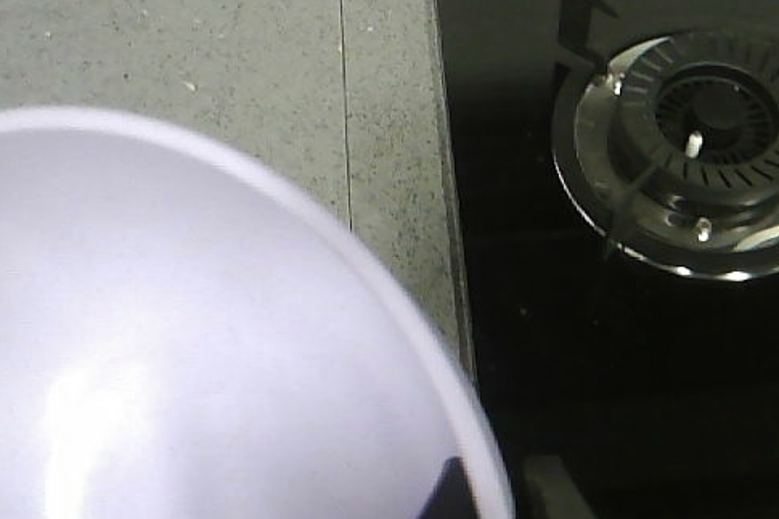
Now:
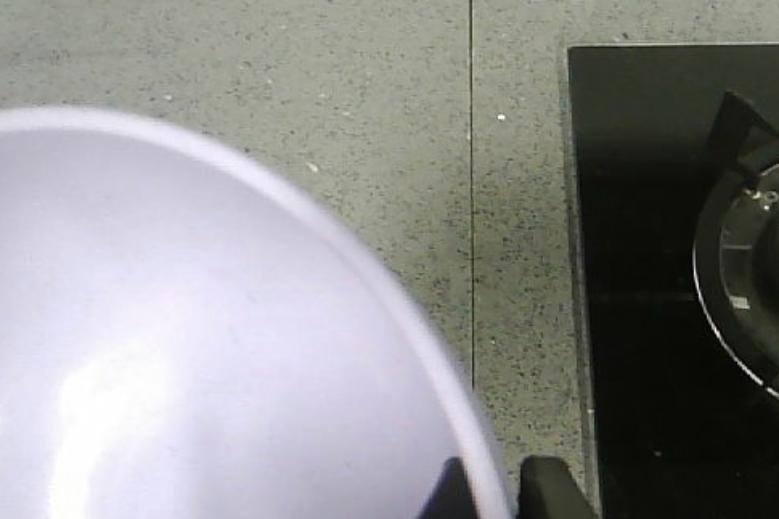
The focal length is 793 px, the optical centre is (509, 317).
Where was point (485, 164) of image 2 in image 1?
[356, 72]
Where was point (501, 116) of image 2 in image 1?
[370, 28]
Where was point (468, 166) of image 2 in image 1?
[340, 75]
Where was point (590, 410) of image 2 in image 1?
[463, 282]
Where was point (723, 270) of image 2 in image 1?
[579, 147]
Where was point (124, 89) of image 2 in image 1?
[3, 30]
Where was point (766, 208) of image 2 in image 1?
[617, 90]
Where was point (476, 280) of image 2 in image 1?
[351, 176]
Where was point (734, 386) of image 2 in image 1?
[587, 243]
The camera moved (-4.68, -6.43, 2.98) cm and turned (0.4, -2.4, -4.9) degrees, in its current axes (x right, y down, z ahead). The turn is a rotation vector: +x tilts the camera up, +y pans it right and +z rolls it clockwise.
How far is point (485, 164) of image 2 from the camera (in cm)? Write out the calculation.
Same point in image 1: (356, 72)
Lens distortion: small
Corrected for the turn = (356, 72) rotated by (-0.4, 2.4, 4.9) degrees = (411, 69)
Parallax in y = 69 - 164 = -95 px
Pixels from centre = 69 - 317 = -248 px
Depth = (focal length * move down - pixels from centre * move ahead) / parallax = (793 * (-6.43) - (-248) * 2.98) / (-95) = (-5098.99 - (-739.04)) / (-95) = -4359.95 / (-95) = 45.9 cm
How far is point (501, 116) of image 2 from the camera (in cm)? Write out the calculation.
Same point in image 1: (370, 28)
Lens distortion: small
Corrected for the turn = (370, 28) rotated by (-0.4, 2.4, 4.9) degrees = (429, 27)
Parallax in y = 27 - 116 = -89 px
Pixels from centre = 27 - 317 = -290 px
Depth = (focal length * move down - pixels from centre * move ahead) / parallax = (793 * (-6.43) - (-290) * 2.98) / (-89) = (-5098.99 - (-864.2)) / (-89) = -4234.79 / (-89) = 47.6 cm
